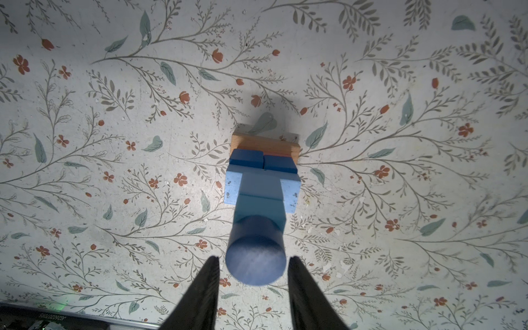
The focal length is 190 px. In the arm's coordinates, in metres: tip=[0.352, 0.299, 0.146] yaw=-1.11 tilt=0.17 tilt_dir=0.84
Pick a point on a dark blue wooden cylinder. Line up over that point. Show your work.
Dark blue wooden cylinder: pixel (255, 260)
Where the gripper would land: (252, 266)
Gap right in the image ≈ 0.002 m
Gap up in the image ≈ 0.008 m
Image right, in the arm's axes = (cos(yaw), sin(yaw)) = (cos(-1.11), sin(-1.11)) = (0.445, -0.896)
Image up, in the arm's axes = (-sin(yaw), cos(yaw)) = (0.896, 0.445)
Move = gap right × image right + gap up × image up = 0.002 × (0.445, -0.896) + 0.008 × (0.896, 0.445) = (0.008, 0.002) m
Goal = tip + move = (0.352, 0.299) + (0.008, 0.002) = (0.360, 0.301) m
Length of the move = √(0.008² + 0.002²) = 0.008 m
Lined up before the move (within 0.02 m)? 0.008 < 0.02, so yes
